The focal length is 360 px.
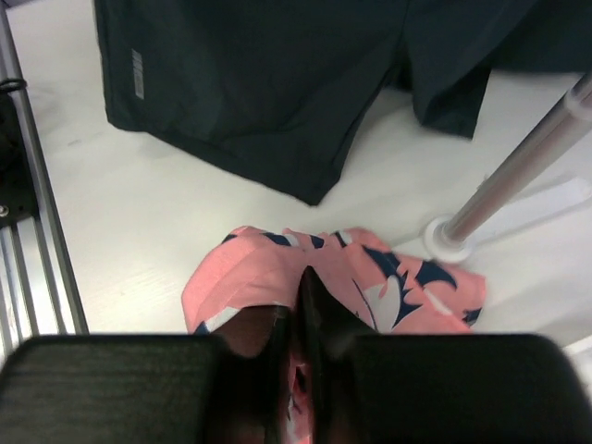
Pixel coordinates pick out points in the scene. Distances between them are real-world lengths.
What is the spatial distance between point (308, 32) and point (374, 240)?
0.215 meters

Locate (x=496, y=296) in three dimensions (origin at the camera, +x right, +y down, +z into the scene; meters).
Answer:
(0.222, 0.080, 0.406)

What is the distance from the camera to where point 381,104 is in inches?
19.21

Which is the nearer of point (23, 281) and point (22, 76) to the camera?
point (23, 281)

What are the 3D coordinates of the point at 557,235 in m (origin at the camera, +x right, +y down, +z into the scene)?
(0.306, 0.011, 0.425)

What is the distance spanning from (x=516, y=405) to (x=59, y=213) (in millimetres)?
534

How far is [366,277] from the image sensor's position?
37.7cm

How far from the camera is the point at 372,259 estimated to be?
38.4 cm

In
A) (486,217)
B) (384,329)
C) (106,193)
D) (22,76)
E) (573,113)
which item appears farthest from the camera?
(22,76)

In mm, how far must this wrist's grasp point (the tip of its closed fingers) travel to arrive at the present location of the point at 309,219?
293

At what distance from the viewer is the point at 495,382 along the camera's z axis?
1.21 inches

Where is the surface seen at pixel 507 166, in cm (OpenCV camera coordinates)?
(14.7, -4.2, 25.4)

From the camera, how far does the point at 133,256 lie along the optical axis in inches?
17.08

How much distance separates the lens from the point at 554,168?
1.482ft

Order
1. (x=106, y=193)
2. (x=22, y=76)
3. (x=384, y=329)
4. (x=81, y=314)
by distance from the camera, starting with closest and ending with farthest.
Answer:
(x=384, y=329), (x=81, y=314), (x=106, y=193), (x=22, y=76)

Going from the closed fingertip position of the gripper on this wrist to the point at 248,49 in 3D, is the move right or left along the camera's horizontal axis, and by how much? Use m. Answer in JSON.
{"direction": "left", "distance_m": 0.043}

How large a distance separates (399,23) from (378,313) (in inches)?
10.46

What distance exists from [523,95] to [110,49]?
50.3 centimetres

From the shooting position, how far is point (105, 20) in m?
0.309

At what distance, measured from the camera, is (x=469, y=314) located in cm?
38.5

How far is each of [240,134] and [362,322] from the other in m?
0.379

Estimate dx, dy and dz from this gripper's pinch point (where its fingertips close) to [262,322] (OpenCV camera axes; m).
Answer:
(-0.007, 0.003, -0.063)

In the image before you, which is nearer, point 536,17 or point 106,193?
point 536,17

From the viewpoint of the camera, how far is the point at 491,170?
454mm

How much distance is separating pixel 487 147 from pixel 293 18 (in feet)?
1.027

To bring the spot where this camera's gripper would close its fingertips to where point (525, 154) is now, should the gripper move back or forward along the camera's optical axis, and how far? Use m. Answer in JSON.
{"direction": "forward", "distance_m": 0.083}

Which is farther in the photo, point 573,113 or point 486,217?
point 486,217
